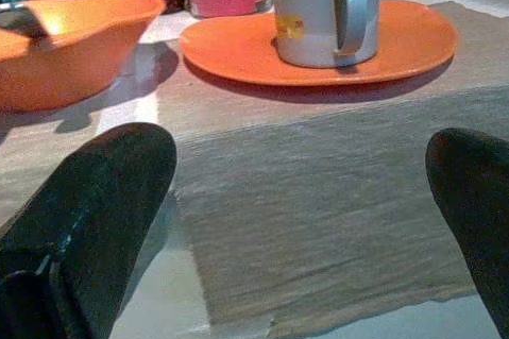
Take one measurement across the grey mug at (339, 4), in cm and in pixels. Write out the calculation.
True size: about 7.3 cm
Endpoints: (274, 7), (379, 3)
Size in the image = sqrt((379 - 274)^2 + (7 - 3)^2) = 105 px
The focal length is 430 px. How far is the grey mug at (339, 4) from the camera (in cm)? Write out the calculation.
Distance = focal length * true size / size in the image = 430 * 7.3 / 105 = 29.9 cm
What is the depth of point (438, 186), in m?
0.10
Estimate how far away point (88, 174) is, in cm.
7.2
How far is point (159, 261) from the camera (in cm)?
30.1
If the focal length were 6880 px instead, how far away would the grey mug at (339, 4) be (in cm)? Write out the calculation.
Distance = focal length * true size / size in the image = 6880 * 7.3 / 105 = 478.3 cm
